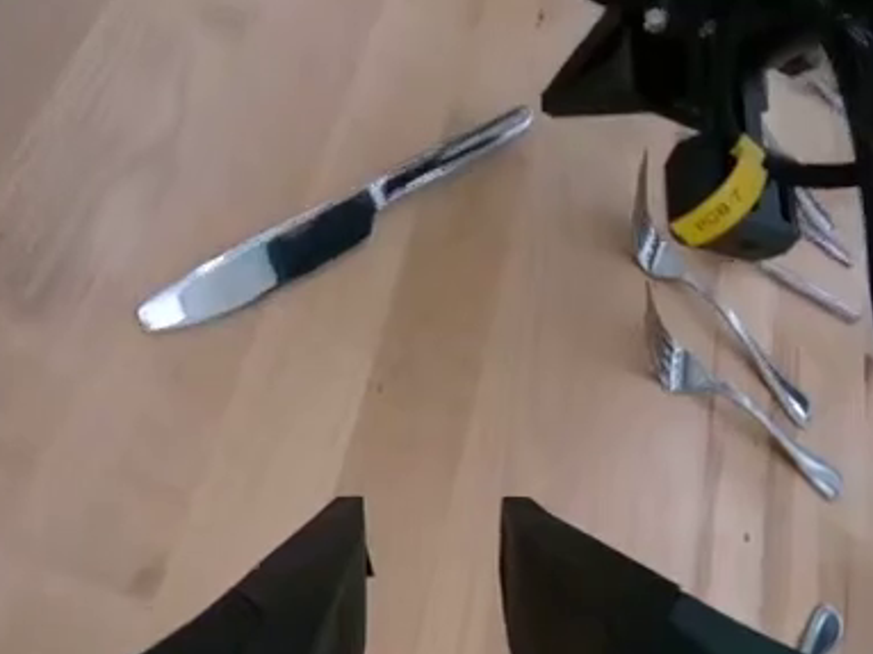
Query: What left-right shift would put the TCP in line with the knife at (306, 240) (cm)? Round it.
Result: left: 4
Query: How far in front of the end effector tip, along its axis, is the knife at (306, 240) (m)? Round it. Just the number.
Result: 0.18
